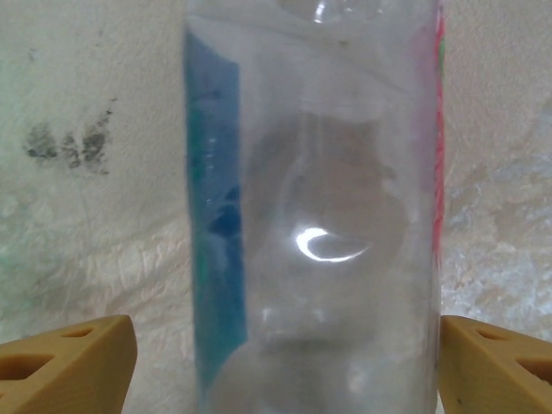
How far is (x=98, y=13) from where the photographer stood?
0.115m

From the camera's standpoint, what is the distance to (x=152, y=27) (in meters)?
0.115

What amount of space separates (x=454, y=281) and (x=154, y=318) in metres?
0.103

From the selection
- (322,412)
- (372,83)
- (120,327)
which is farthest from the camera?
(322,412)

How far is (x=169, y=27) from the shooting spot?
0.114m

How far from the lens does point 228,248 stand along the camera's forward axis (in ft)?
0.402

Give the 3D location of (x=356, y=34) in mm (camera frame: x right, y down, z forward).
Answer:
(24, -52, 110)

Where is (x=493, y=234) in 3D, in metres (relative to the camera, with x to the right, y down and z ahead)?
(0.069, 0.009, 0.117)

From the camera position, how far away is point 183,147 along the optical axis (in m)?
0.120

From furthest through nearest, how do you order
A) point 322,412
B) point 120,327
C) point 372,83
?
1. point 322,412
2. point 372,83
3. point 120,327

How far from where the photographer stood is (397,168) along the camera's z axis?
0.375 ft

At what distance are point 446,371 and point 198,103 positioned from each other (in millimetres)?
101

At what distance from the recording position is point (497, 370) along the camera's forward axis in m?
0.067

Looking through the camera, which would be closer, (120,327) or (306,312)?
(120,327)

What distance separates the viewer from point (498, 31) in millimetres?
107

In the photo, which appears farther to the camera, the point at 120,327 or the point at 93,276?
the point at 93,276

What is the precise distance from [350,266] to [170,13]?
0.321 feet

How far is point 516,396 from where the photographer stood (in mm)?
62

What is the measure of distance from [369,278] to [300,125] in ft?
0.177

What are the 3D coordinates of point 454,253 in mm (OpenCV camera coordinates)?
(58, 15, 119)

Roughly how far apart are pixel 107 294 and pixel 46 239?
0.093 feet

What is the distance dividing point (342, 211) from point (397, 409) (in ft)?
0.242
